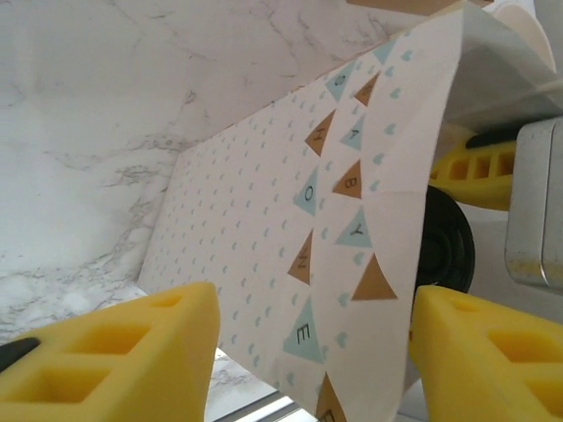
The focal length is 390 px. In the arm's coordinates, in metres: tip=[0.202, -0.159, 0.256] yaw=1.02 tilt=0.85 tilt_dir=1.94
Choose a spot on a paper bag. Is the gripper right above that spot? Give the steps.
Paper bag: at (293, 211)
Where the gripper would land: (151, 258)
Error right in the picture ≈ 0.015 m
Error up in the picture ≈ 0.026 m
Picture right, in the arm's axes = (cos(yaw), sin(yaw)) = (cos(1.02), sin(1.02)) = (0.523, 0.852)
Picture up, in the arm's axes = (-sin(yaw), cos(yaw)) = (-0.852, 0.523)
Move = error right × picture right + error up × picture up = 0.015 × (0.523, 0.852) + 0.026 × (-0.852, 0.523) = (-0.014, 0.026) m
New position = tip + move = (0.202, -0.159) + (-0.014, 0.026) = (0.188, -0.133) m
Length of the move = √((-0.014)² + 0.026²) = 0.030 m
Lined up (within 0.02 m)? 0.030 ≥ 0.02, so no
